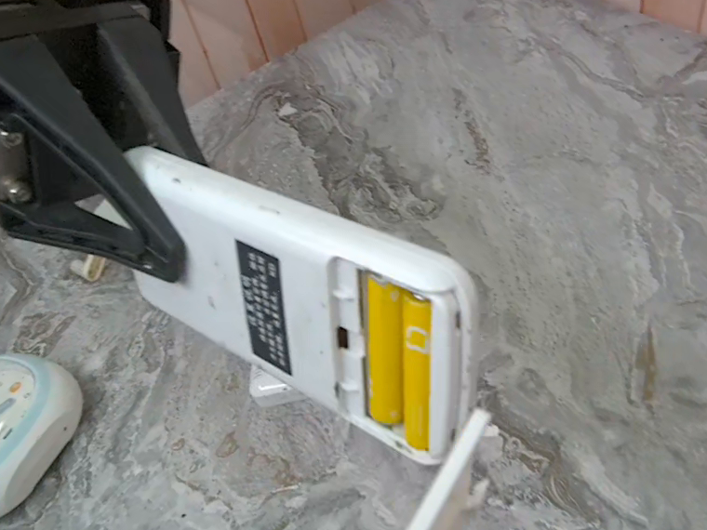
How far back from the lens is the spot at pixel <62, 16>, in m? 0.211 metres.
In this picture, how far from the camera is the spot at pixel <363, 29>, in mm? 696 millimetres.
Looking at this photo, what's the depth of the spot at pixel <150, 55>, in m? 0.218 metres.
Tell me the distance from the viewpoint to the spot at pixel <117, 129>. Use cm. 22.5 centimetres.
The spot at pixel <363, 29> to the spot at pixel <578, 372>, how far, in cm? 47.3 centimetres.
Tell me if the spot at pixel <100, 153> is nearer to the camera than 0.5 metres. Yes.
